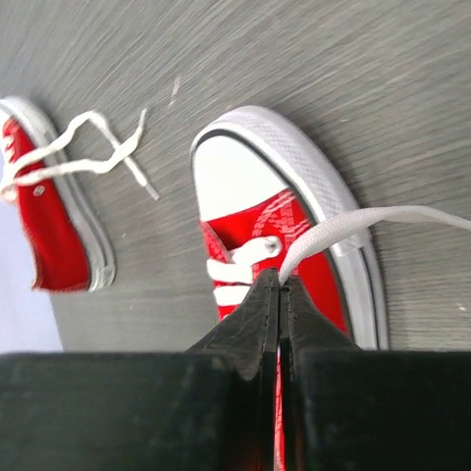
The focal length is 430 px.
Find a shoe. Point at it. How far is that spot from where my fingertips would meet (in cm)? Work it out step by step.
Where the fingertips would meet: pixel (280, 284), depth ~ 14.9 cm
Shoe: pixel (39, 186), depth ~ 41.1 cm
Ahead = object depth - fingertip depth = 41.1 - 14.9 = 26.2 cm
Right of the fingertips ~ -24.0 cm
Down from the fingertips ~ -6.5 cm
Distance = sqrt(ahead**2 + right**2 + down**2) = sqrt(26.2**2 + (-24.0)**2 + (-6.5)**2) = 36.1 cm
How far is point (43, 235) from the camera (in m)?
0.39
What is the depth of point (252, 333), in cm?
9.1
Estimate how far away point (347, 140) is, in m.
0.21
